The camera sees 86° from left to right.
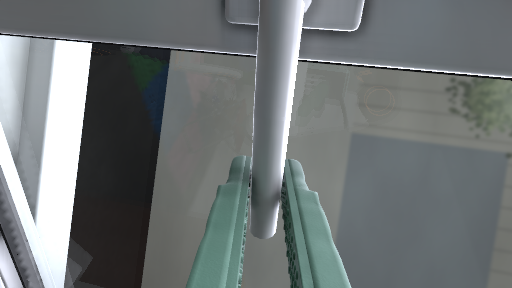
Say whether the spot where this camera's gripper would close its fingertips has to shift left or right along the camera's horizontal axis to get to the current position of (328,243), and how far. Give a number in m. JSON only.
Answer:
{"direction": "right", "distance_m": 0.019}

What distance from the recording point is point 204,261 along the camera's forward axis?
0.273ft

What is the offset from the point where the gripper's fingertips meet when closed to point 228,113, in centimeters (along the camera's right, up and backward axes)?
(-21.6, 24.9, -195.0)

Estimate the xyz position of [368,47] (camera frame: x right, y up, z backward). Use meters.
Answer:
(0.059, 0.051, -0.146)

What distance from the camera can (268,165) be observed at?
12.9cm

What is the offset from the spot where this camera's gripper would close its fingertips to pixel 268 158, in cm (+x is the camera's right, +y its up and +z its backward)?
(0.0, 0.9, 4.0)

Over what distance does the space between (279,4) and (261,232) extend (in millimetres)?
110

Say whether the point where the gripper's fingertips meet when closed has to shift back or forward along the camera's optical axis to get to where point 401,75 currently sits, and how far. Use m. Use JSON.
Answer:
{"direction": "forward", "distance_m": 1.734}

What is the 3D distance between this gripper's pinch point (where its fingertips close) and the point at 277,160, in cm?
3.9

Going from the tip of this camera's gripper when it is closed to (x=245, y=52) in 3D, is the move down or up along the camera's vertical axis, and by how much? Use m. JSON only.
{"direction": "up", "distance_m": 0.069}

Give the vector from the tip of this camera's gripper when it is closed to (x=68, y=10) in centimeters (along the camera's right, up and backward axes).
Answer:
(-12.4, 10.0, -0.6)

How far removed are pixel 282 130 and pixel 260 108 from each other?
0.046ft

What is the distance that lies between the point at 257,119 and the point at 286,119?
0.013m

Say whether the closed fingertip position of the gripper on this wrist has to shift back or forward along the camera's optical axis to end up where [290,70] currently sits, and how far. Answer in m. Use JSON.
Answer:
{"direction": "back", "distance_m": 0.055}

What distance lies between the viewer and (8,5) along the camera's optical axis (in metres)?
0.181

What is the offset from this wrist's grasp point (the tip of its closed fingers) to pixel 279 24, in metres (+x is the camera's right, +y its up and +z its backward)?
(0.003, 0.061, 0.064)

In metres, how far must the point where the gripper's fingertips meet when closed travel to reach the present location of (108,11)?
0.136

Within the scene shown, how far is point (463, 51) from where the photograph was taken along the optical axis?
0.138 m

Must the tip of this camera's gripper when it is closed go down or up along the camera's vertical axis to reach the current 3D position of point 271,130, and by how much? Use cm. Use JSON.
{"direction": "up", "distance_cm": 2.2}

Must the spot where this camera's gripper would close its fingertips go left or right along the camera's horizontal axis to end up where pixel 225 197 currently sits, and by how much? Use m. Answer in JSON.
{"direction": "left", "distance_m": 0.019}
